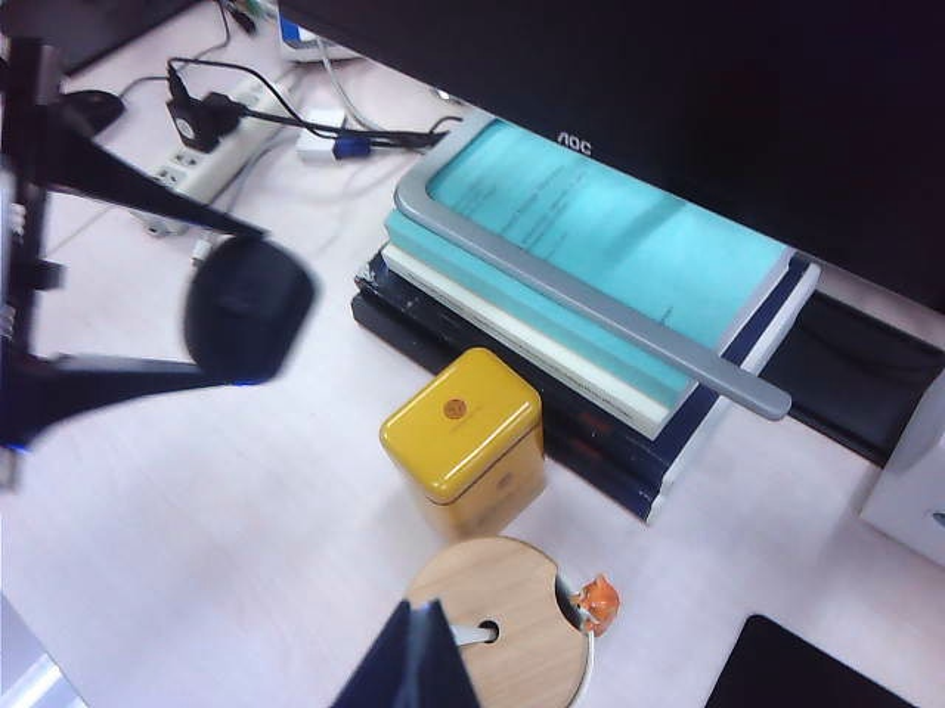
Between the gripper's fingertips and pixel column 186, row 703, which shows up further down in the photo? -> pixel column 186, row 703
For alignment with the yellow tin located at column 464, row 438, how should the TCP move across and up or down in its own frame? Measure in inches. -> 0.2 inches to the left, 5.9 inches down
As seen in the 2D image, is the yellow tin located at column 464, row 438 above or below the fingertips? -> above
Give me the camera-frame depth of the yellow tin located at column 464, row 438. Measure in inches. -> ~14.4 inches
